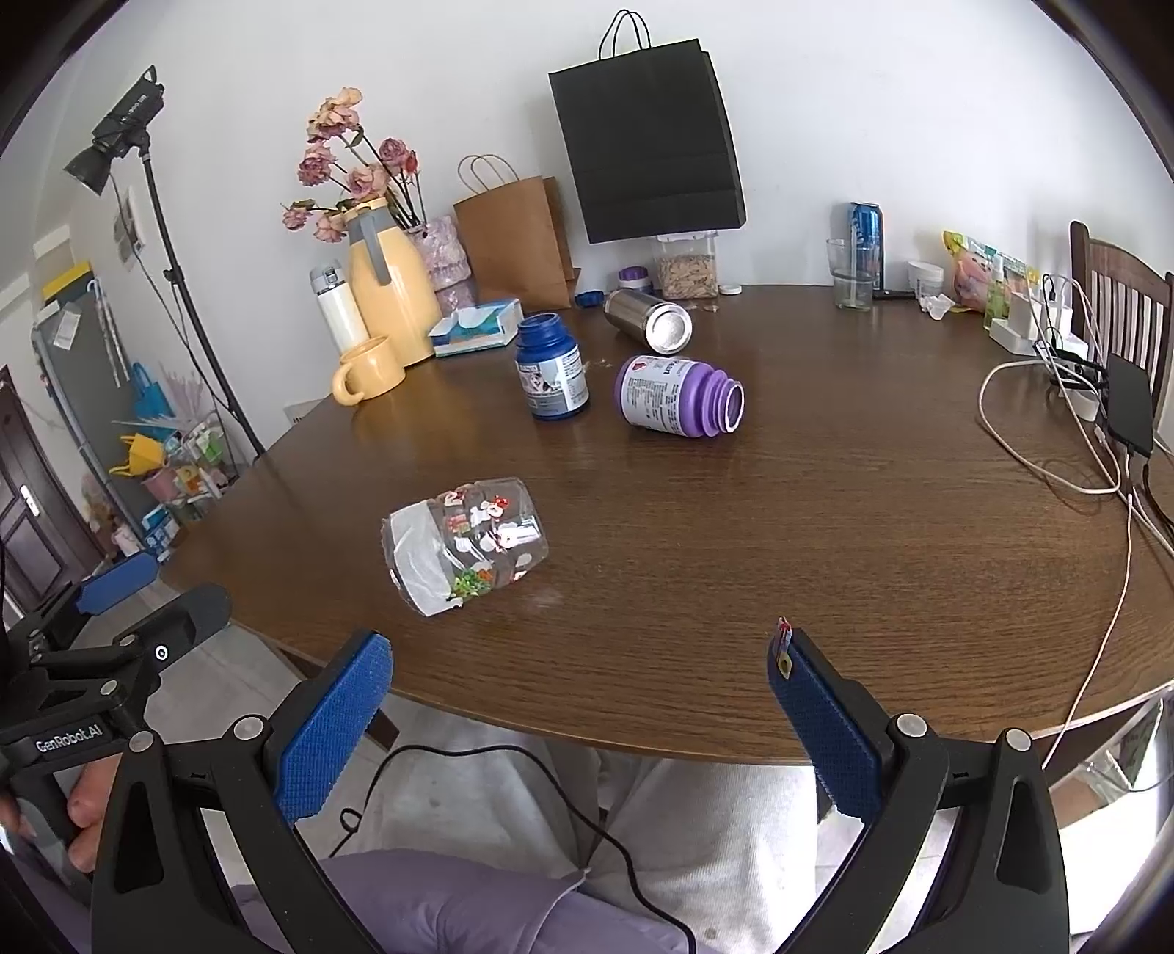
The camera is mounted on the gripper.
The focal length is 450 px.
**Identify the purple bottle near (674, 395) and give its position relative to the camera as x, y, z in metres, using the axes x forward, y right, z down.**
[0.339, 0.072, -0.078]

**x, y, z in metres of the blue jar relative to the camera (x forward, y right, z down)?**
[0.405, -0.031, -0.127]

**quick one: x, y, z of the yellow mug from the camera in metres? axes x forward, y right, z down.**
[0.619, -0.328, -0.195]

